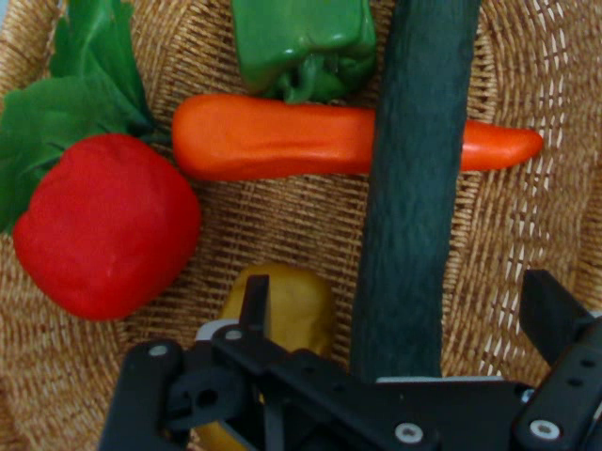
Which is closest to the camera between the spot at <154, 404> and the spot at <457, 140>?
Comparing the spot at <154, 404> and the spot at <457, 140>, the smaller distance from the camera belongs to the spot at <154, 404>.
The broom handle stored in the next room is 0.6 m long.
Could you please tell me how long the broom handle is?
The broom handle is 0.6 m long.
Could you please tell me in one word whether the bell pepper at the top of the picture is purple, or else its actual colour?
Green
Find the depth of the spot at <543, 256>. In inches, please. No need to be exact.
Looking through the camera, the spot at <543, 256> is about 10 inches away.
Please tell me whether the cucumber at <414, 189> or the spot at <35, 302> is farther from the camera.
Checking the cucumber at <414, 189> against the spot at <35, 302>, the farther from the camera turns out to be the spot at <35, 302>.
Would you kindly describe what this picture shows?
A black robotic gripper is positioned over a woven basket holding what look like toy vegetables, including a carrot, a cucumber, a green pepper, a red round one with green leaves and a yellowish-brown one.
